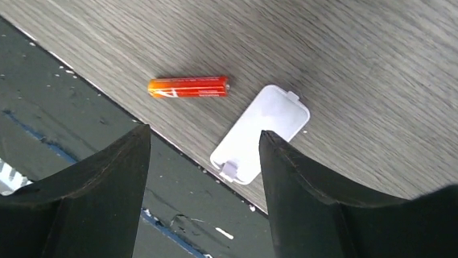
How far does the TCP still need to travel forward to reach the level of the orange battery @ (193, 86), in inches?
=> Close to 1.0 inches.
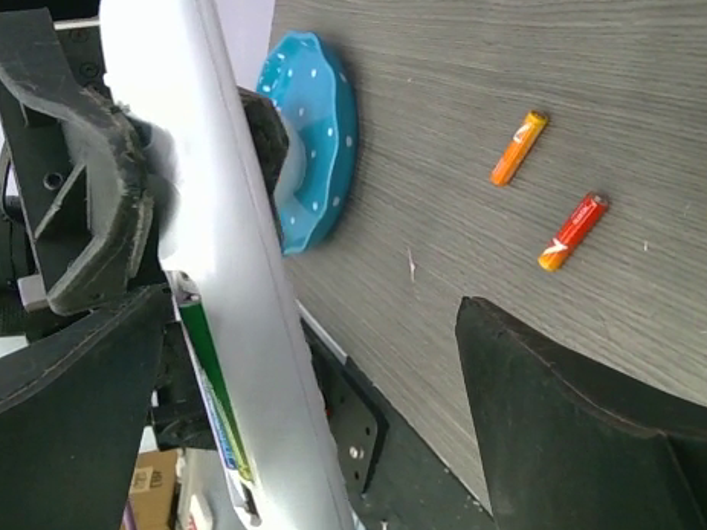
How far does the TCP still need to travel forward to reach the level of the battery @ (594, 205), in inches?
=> Close to 3.8 inches.
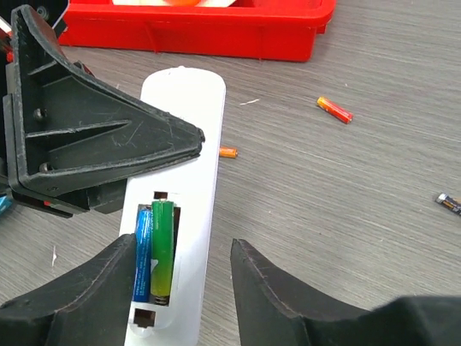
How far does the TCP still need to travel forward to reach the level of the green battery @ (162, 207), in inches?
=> Close to 0.5 inches.
